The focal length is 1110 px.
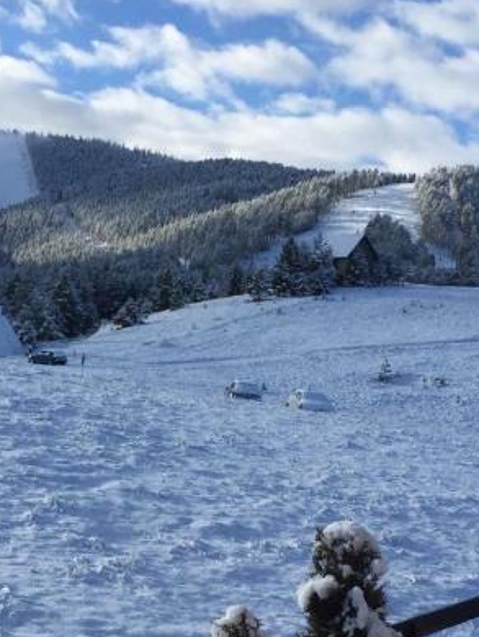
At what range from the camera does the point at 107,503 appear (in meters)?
13.8

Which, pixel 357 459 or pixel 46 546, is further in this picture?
pixel 357 459

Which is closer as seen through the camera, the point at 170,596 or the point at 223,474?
the point at 170,596

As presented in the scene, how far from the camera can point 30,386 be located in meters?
25.1

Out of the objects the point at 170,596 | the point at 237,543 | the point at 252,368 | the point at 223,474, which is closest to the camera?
the point at 170,596

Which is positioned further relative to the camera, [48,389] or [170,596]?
[48,389]

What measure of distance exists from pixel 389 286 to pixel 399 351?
27.4m

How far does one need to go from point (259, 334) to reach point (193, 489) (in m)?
41.5

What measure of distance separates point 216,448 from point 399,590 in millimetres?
8504

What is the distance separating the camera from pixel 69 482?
14704 millimetres

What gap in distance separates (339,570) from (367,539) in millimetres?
174

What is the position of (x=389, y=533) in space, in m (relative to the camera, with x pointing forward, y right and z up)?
(13.91, 1.91, -2.72)

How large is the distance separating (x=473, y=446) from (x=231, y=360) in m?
25.5

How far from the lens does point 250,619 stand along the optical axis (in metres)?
3.27

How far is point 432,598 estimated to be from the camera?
36.3 ft

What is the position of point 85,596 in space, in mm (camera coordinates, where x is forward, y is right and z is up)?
(10055, -1425, -2576)

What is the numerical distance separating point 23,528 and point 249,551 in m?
2.55

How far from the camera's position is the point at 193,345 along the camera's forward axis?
55.0m

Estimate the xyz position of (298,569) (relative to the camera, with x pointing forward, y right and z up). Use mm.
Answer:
(11874, 643, -2721)

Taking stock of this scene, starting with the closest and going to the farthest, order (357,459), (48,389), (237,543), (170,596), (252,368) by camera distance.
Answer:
(170,596), (237,543), (357,459), (48,389), (252,368)

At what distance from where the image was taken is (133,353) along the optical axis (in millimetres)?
52847

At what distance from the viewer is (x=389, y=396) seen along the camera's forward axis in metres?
37.5

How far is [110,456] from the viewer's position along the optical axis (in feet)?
55.5
